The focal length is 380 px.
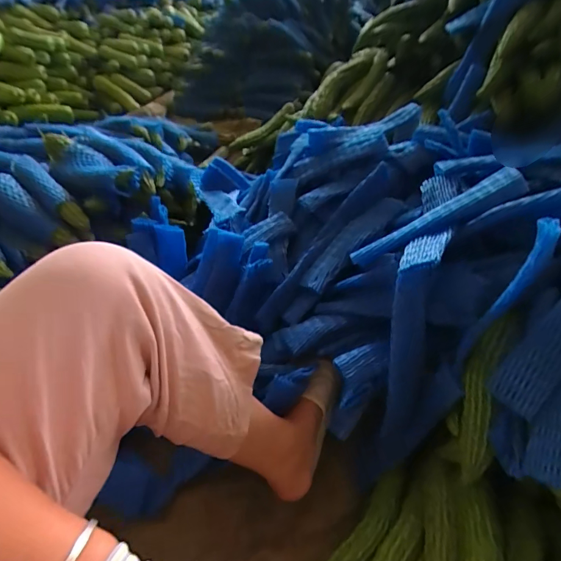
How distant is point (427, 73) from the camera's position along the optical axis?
38.44 inches

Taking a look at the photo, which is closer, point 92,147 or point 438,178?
point 438,178

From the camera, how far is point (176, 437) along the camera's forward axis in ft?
1.375

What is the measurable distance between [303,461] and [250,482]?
0.379 ft

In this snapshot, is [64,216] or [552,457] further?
[64,216]

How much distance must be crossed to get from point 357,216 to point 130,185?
1.433ft

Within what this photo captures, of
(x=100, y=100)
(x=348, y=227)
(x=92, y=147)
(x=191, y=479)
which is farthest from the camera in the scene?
(x=100, y=100)

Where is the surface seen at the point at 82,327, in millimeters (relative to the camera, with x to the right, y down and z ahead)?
(-172, 41, 330)

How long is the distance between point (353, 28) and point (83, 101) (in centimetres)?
134.0

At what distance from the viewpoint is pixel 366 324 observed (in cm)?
57.9

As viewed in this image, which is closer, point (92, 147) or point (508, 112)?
point (508, 112)

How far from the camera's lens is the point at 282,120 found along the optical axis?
3.810ft

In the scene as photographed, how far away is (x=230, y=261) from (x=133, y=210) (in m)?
0.224

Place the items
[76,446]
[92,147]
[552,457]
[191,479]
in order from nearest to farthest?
[76,446], [552,457], [191,479], [92,147]

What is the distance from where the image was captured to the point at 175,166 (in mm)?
849

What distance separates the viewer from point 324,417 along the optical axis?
1.910 feet

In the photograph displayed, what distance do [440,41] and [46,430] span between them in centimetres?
112.9

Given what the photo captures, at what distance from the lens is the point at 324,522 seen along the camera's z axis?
0.544 m

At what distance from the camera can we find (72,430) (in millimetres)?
326

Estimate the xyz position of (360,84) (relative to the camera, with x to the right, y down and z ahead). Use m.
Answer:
(0.209, -0.512, 0.996)

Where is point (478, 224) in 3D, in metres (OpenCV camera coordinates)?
(0.274, -0.077, 0.528)

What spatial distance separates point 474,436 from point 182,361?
0.348m

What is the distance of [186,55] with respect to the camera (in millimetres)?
1782
